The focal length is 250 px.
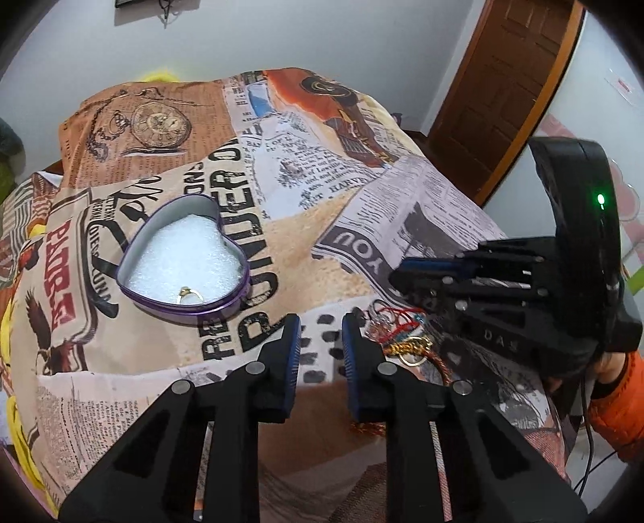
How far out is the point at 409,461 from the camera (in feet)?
0.132

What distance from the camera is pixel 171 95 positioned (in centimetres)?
39.1

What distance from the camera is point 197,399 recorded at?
64 mm

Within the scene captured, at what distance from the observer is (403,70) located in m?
1.328

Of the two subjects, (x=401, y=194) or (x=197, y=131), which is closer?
(x=401, y=194)

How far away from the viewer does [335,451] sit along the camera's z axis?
9.4 centimetres

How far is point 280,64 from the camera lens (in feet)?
3.354

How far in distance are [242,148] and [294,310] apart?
0.741 feet

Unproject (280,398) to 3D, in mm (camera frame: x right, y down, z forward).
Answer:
(-13, 45, 69)

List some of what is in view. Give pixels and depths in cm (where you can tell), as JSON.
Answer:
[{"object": "brown door", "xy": [502, 88]}, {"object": "gold ring", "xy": [188, 292]}, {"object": "purple heart-shaped tin", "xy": [182, 262], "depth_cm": 16.1}]

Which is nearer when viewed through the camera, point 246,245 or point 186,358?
point 186,358

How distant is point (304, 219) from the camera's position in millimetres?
224

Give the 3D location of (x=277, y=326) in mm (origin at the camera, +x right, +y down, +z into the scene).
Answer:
(-29, 43, 154)

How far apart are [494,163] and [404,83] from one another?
893 millimetres

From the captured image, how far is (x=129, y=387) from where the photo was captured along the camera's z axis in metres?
0.113

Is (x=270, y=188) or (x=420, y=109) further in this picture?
(x=420, y=109)

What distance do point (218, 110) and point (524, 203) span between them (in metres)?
1.270

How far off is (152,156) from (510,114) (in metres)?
1.971
